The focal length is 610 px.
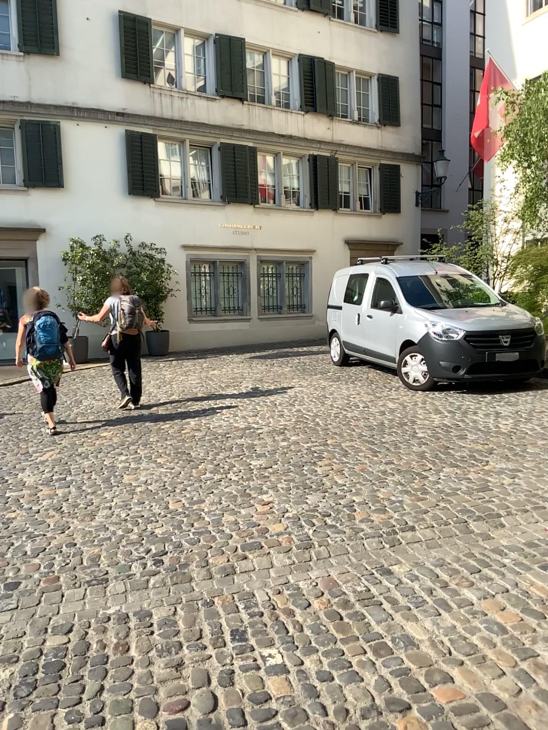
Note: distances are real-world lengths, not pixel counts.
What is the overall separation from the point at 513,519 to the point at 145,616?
2253 millimetres

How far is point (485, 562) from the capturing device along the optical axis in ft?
10.4

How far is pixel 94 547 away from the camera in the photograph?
11.9 feet

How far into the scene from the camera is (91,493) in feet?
15.0

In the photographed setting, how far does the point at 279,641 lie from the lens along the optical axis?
254 cm

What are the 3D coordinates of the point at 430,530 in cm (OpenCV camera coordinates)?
(92, 99, 359)

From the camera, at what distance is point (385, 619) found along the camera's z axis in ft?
8.71

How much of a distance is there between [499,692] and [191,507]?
2442 millimetres

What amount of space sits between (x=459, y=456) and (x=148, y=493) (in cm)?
247

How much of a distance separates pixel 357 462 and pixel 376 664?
2.61 metres

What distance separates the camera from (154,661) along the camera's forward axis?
2.45 meters

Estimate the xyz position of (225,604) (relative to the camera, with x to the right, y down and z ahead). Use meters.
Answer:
(-0.24, 1.14, 2.88)

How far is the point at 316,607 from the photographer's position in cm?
279

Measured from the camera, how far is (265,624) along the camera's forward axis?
2.68 meters

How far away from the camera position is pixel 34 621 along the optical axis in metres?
2.83

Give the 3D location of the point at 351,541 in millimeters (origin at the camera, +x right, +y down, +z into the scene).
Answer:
(435, 1026, 3486)
